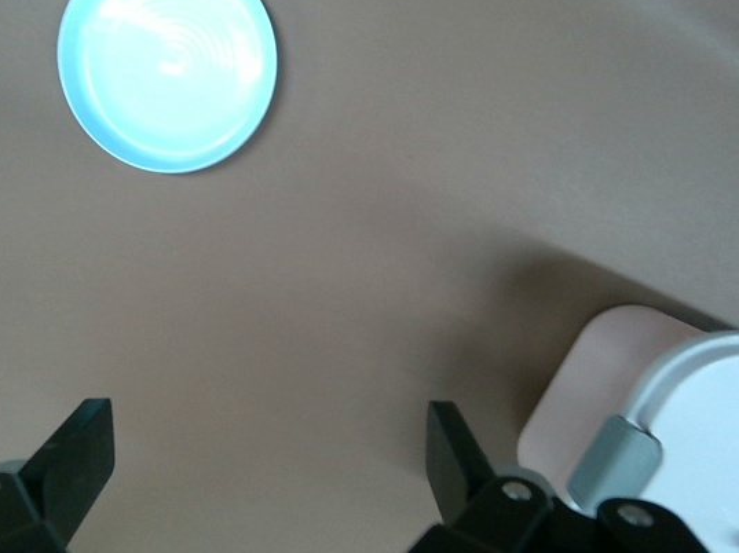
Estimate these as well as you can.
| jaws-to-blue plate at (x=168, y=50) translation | left: 0.104m; up: 0.188m; forward: 0.304m |
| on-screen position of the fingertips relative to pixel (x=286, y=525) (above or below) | above |
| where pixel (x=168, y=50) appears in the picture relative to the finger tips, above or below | above |
